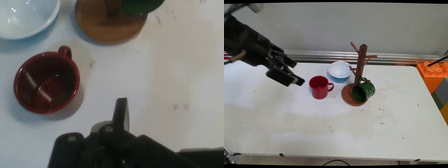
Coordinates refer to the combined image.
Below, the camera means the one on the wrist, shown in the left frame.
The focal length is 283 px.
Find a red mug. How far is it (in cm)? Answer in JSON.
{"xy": [46, 83], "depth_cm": 51.8}
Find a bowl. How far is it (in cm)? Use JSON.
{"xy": [20, 4], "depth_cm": 57.1}
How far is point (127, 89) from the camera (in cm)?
53.0
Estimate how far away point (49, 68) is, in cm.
49.3
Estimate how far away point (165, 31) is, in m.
0.581
